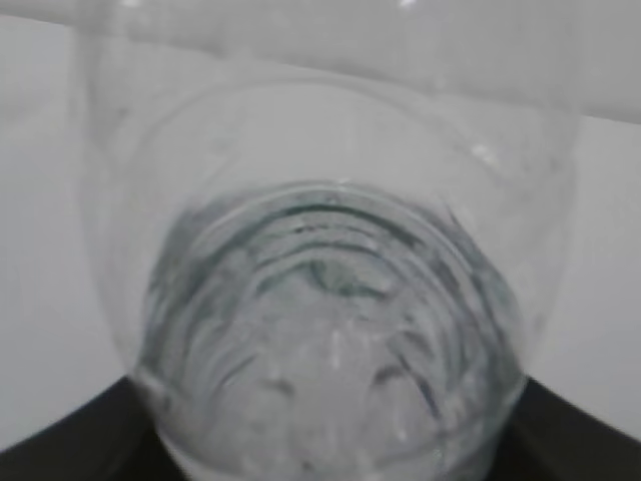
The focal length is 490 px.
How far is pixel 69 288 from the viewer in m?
0.246

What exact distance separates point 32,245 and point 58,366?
3.47 inches

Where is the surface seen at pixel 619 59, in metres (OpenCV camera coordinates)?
(0.246, -0.135, 0.411)

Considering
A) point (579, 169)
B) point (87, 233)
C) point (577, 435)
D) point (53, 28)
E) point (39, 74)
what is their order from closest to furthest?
point (577, 435) < point (87, 233) < point (579, 169) < point (39, 74) < point (53, 28)

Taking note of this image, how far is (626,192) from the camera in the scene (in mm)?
327

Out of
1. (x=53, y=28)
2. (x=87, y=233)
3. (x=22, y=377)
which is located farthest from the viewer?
(x=53, y=28)

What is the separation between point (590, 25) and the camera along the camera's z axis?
40.2 centimetres

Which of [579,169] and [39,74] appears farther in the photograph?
[39,74]

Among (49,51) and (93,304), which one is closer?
(93,304)

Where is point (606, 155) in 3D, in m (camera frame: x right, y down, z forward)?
(0.209, -0.049, 0.365)

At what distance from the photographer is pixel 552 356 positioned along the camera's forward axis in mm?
223

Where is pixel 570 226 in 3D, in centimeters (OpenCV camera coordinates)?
(14.9, 0.3, 29.8)

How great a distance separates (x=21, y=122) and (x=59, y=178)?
91 millimetres

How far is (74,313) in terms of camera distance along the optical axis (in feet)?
0.767

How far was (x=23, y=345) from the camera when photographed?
8.62 inches

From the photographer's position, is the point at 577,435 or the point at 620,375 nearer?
the point at 577,435

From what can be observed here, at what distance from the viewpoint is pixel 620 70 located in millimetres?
415

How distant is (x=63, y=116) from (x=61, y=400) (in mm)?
257

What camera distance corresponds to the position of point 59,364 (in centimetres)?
21.2

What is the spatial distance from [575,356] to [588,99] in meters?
0.296

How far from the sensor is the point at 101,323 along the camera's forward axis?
0.754 ft

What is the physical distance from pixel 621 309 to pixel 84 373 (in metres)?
0.253

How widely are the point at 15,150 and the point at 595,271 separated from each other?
0.375 m
